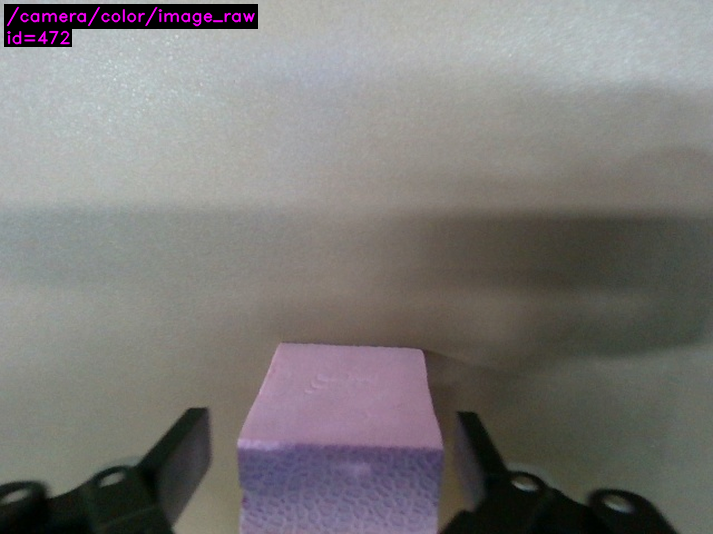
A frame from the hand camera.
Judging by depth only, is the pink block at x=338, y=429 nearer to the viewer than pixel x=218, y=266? yes
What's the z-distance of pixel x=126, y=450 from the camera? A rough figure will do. 8 inches
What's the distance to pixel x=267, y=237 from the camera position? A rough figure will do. 7 inches
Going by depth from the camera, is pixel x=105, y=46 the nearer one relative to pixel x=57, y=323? yes
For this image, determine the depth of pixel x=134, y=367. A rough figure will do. 7 inches
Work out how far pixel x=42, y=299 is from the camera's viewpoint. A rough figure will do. 7 inches
